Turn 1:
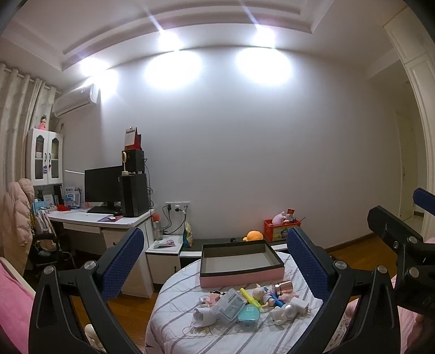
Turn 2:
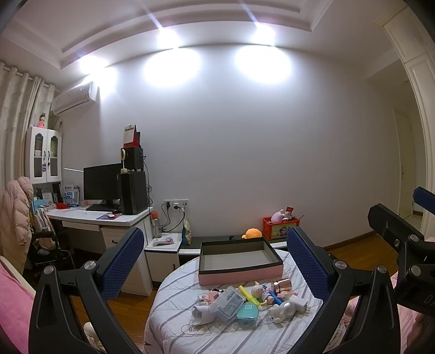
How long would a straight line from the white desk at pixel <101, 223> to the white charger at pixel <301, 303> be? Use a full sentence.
A straight line from the white desk at pixel <101, 223> to the white charger at pixel <301, 303> would be 140 cm long.
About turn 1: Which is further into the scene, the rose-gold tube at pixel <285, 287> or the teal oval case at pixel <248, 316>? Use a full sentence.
Of the rose-gold tube at pixel <285, 287> and the teal oval case at pixel <248, 316>, the one sitting further away is the rose-gold tube.
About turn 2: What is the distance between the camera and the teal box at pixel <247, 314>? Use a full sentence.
The camera is separated from the teal box at pixel <247, 314> by 30 cm.
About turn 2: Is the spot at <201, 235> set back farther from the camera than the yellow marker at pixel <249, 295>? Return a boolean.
true
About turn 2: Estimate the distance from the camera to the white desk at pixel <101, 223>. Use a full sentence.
The camera is separated from the white desk at pixel <101, 223> by 112 cm.
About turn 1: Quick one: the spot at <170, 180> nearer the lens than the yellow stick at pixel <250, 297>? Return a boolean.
false
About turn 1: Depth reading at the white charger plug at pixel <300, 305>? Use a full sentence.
From the look of it, the white charger plug at pixel <300, 305> is 30 cm from the camera.
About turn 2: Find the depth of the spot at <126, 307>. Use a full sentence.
The camera is separated from the spot at <126, 307> by 98 cm.
